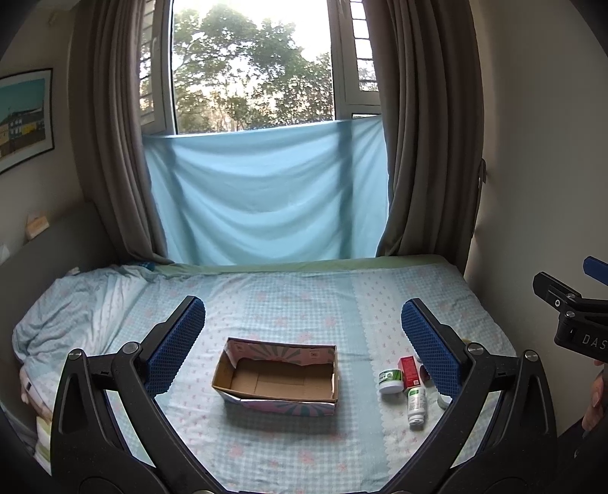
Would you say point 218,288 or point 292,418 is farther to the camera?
point 218,288

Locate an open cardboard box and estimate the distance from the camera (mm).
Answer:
(277, 379), 589 mm

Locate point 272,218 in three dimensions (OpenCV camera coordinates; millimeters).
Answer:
(-161, -77, 1225)

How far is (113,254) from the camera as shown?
106.4 cm

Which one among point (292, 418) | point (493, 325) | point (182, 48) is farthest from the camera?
point (182, 48)

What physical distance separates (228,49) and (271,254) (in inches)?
45.15

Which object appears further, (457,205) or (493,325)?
(457,205)

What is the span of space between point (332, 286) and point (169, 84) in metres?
1.274

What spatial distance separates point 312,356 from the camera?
606 mm

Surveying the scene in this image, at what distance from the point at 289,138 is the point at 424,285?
89.4 centimetres

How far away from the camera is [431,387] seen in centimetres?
49.4

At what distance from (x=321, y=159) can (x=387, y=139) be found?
0.334m

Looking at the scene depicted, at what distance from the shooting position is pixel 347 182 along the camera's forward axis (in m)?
1.139

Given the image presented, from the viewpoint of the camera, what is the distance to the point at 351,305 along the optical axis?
0.835 metres

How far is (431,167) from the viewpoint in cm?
86.9

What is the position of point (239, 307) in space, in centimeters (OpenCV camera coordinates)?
(-24.9, 28.7, 86.2)

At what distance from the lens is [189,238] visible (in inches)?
50.81

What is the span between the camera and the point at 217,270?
1.057m
